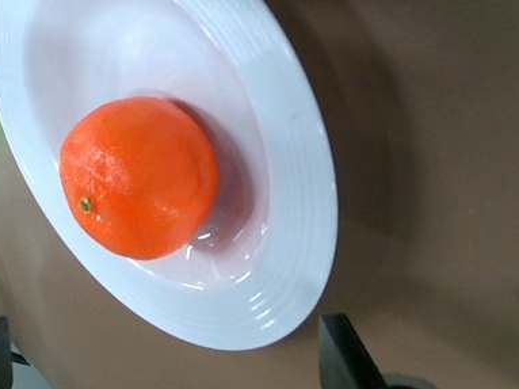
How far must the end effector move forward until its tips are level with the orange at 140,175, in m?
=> 0.058m
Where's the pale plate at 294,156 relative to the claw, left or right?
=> right
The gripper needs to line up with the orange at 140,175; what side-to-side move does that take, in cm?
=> left: 1.4cm
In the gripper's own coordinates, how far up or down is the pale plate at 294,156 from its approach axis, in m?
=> up: 0.049m
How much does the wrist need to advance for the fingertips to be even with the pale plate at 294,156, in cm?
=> 2.2cm
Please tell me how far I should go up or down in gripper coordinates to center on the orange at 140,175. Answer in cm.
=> up: 3.6cm
